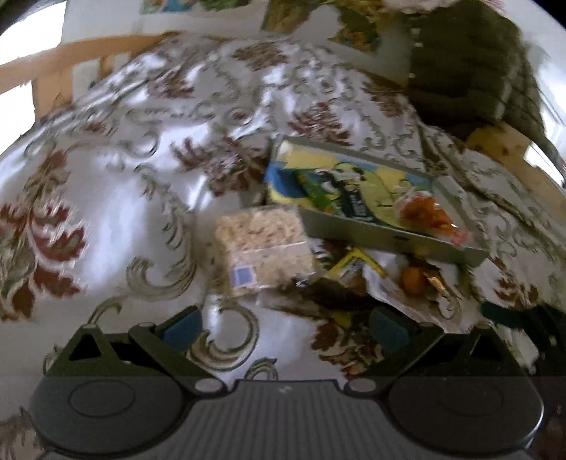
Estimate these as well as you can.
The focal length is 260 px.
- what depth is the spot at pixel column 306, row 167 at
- 0.447 m
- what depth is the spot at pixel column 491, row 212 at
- 0.444 m
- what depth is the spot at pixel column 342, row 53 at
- 0.924 m
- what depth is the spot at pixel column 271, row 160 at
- 0.357 m
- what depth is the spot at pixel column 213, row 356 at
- 0.146 m
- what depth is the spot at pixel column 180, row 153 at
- 0.325 m
